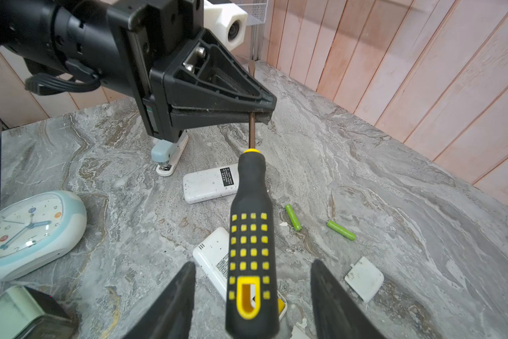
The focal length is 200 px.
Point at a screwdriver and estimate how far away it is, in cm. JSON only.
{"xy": [251, 321], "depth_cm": 8.2}
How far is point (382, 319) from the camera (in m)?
0.24
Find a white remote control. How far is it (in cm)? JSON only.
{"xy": [208, 184], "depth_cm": 33.3}
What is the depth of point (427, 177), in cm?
40.7
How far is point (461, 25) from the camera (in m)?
0.36
